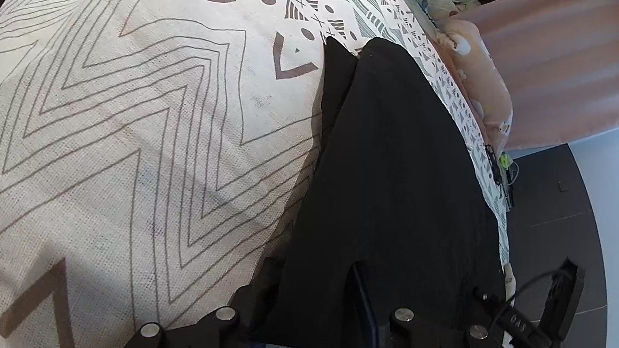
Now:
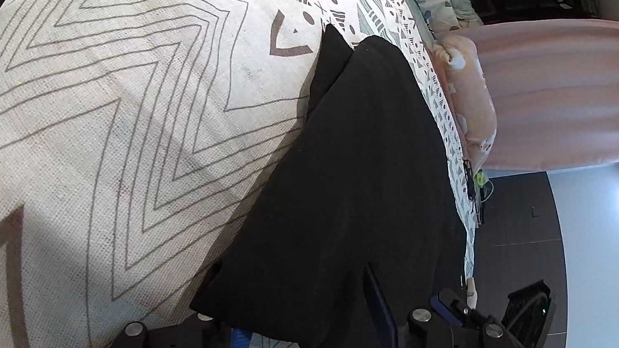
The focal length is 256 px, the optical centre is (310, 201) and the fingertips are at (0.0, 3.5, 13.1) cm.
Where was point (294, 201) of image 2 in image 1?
[318, 219]
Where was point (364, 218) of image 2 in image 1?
[387, 223]
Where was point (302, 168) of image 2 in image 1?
[322, 186]
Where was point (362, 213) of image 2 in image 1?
[385, 218]
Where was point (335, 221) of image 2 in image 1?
[359, 230]
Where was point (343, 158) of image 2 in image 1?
[361, 168]
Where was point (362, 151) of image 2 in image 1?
[378, 158]
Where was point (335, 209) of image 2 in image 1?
[358, 219]
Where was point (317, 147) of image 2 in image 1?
[335, 163]
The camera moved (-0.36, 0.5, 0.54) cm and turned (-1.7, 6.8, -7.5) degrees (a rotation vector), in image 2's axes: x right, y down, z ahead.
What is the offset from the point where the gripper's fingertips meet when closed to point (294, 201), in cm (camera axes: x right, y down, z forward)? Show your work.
Match in image 1: (318, 219)
Lens distortion: small
Corrected for the turn = (318, 219) rotated by (1.7, -6.8, 7.5) degrees = (286, 210)
Disparity in y = 210 - 201 = 9 px, too small to triangulate
Depth by eye: about 12.0 cm
Right of the camera = (x - centre x) * depth / focal length = (294 - 310) * 12.0 / 256 = -0.8 cm
Down from the camera = (y - centre y) * depth / focal length = (201 - 201) * 12.0 / 256 = 0.0 cm
From the fingertips = (right, down, depth) - fingertips = (-0.8, 0.0, 12.0) - (0.0, 3.5, 13.1) = (-0.8, -3.5, -1.1) cm
Between the fingers? no
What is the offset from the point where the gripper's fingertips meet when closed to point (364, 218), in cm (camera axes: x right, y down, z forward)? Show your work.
Match in image 1: (387, 223)
Lens distortion: too large to triangulate
Depth by eye: about 15.3 cm
Right of the camera = (x - centre x) * depth / focal length = (364 - 310) * 15.3 / 256 = 3.2 cm
Down from the camera = (y - centre y) * depth / focal length = (218 - 201) * 15.3 / 256 = 1.0 cm
From the fingertips = (right, down, depth) - fingertips = (3.2, 1.0, 15.3) - (0.0, 3.5, 13.1) = (3.2, -2.5, 2.2) cm
Between the fingers? no
